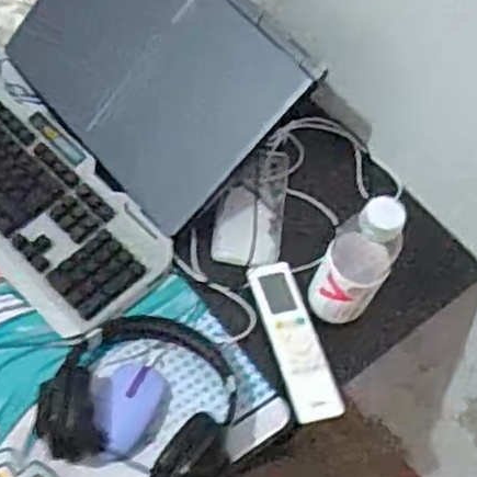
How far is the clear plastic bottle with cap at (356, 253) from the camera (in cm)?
79.6
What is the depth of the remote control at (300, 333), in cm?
85.6
